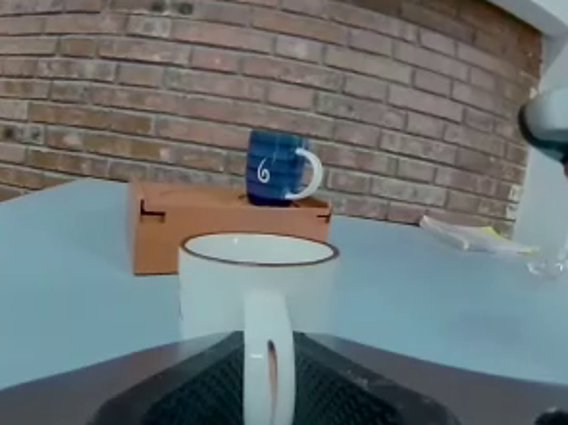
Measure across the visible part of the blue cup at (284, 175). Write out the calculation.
Real span ≈ 8.5 cm
Endpoints: (284, 133), (284, 204)
Apparent span = 204 - 133 = 71 px
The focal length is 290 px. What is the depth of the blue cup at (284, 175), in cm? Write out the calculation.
Depth = focal length * real span / apparent span = 290 * 8.5 / 71 = 34.7 cm
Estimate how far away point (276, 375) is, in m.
0.09
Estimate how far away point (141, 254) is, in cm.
26.9
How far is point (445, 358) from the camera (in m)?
0.20
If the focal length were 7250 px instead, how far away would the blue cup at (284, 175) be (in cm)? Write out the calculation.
Depth = focal length * real span / apparent span = 7250 * 8.5 / 71 = 868.0 cm
